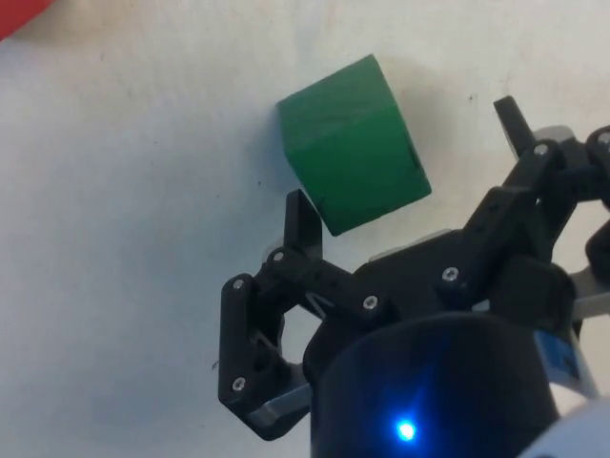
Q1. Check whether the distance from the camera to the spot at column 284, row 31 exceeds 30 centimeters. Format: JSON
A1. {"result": false}

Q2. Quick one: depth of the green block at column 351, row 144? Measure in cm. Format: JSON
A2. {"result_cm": 23.5}

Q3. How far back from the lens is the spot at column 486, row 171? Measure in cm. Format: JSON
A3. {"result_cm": 30.9}

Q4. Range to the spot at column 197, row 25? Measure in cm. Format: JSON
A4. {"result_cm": 24.8}

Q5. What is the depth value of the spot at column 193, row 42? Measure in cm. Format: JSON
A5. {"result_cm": 25.2}

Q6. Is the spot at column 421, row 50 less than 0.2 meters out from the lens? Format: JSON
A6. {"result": false}

